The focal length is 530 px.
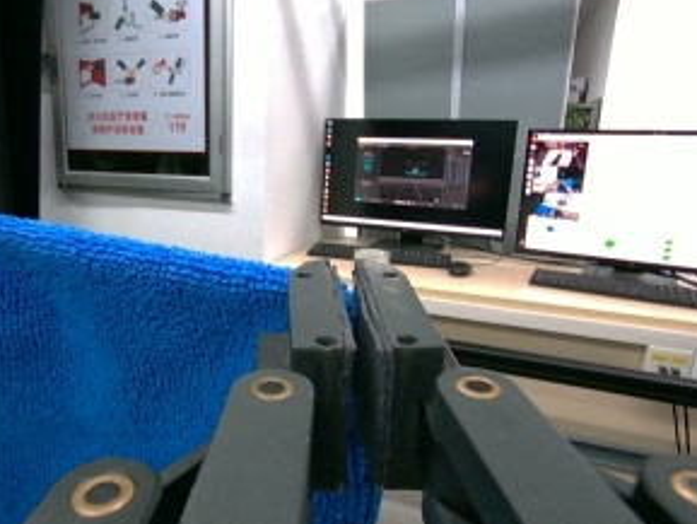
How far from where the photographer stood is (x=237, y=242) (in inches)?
57.94

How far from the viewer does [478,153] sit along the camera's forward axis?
164.2 cm

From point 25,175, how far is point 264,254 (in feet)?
2.317

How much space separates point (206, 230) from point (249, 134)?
1.009 ft

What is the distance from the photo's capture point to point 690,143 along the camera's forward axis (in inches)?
54.74

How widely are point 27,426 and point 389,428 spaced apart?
0.132 meters

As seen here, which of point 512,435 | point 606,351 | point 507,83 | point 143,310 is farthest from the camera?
point 507,83

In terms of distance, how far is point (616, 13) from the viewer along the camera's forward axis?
299.5 centimetres

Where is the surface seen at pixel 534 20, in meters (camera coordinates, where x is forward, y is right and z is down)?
(1.706, 0.574, -0.753)

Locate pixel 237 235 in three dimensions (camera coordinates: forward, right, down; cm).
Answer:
(146.8, -31.7, -7.5)

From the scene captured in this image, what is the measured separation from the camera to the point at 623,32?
299.5cm

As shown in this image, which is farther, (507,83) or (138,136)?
(507,83)

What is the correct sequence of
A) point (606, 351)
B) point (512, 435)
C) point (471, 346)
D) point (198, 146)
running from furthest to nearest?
point (198, 146) > point (606, 351) > point (471, 346) > point (512, 435)

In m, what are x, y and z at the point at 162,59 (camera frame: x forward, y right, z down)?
(1.429, -0.522, -0.569)

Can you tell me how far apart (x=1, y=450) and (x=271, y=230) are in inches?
52.79

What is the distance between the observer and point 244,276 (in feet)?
0.393

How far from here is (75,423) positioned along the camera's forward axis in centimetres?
15.2

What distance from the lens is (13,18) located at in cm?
127.6

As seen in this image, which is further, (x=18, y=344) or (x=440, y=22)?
(x=440, y=22)

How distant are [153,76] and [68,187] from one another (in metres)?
0.488

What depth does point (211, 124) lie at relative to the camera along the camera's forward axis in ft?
4.668

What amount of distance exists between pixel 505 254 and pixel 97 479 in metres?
1.802

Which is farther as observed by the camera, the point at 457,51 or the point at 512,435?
the point at 457,51
